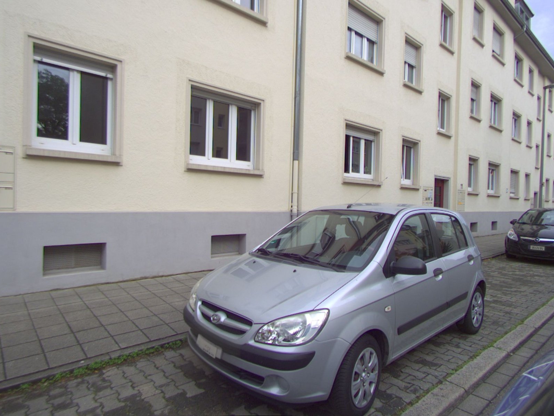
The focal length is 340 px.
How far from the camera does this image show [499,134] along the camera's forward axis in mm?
16849

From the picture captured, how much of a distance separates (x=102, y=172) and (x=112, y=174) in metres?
0.14

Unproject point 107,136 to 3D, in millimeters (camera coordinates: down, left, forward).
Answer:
(-1089, 2689, 5307)

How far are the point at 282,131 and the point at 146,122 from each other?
309cm

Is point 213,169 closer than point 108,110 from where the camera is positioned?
No

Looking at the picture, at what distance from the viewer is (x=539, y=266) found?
29.4 feet

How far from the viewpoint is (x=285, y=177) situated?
7.73 m

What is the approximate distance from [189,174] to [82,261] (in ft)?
7.23

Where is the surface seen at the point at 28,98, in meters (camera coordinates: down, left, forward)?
(-1.40, 3.32, 4.39)

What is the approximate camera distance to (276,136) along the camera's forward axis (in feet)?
24.6

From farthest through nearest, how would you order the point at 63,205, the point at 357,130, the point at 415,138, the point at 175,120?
the point at 415,138, the point at 357,130, the point at 175,120, the point at 63,205

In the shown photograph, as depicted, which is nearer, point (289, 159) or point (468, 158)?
point (289, 159)

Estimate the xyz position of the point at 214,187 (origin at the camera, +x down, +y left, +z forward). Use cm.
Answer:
(-38, 118, 646)

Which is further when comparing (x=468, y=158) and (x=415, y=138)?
(x=468, y=158)

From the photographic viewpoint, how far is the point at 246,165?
23.6 feet

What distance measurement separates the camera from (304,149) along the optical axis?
7818 mm

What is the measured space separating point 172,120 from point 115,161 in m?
1.24

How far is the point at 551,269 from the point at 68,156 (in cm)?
1047

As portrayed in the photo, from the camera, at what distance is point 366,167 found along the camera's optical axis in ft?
33.2

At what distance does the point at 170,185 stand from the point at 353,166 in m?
7.07

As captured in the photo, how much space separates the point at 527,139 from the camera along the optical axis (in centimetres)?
2087

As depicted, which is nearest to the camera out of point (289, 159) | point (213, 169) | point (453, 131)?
point (213, 169)

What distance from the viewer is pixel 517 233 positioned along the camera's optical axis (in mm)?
10216
